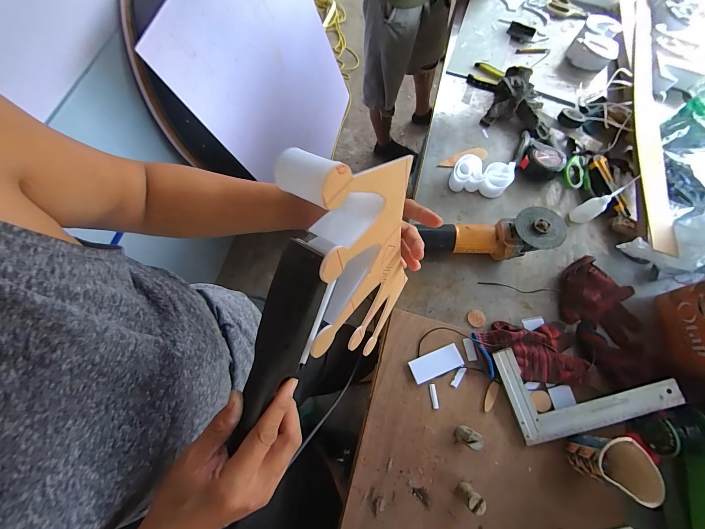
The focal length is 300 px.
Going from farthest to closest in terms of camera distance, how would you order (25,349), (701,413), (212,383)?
1. (701,413)
2. (212,383)
3. (25,349)

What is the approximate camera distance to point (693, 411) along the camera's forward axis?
469 millimetres

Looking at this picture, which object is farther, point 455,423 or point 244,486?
point 455,423

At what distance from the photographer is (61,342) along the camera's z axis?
8.69 inches

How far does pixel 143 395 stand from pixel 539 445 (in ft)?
1.863

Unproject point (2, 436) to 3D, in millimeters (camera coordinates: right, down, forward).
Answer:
(-228, 112, 193)

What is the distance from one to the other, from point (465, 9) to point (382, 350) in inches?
40.23

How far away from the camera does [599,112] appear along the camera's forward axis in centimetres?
71.4

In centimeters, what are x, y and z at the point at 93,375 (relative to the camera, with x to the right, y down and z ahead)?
(-21.6, 9.3, 24.8)

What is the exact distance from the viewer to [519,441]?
484mm

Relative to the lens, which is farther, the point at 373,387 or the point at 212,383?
the point at 373,387

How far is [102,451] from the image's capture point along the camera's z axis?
0.258 metres

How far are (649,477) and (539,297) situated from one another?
29.0 centimetres

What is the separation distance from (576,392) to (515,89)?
0.660 meters

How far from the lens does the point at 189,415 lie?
333 mm

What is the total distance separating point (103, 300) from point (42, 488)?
14.1 cm

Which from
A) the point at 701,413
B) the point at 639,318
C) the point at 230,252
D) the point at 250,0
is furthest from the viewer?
the point at 230,252

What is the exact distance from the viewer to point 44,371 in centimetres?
21.6

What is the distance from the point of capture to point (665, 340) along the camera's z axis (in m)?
0.532

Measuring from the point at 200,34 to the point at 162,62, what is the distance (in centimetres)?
19.0

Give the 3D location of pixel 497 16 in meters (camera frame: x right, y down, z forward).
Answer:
(0.418, -0.711, 0.851)

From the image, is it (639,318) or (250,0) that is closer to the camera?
(639,318)

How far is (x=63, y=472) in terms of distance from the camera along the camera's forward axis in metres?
0.234
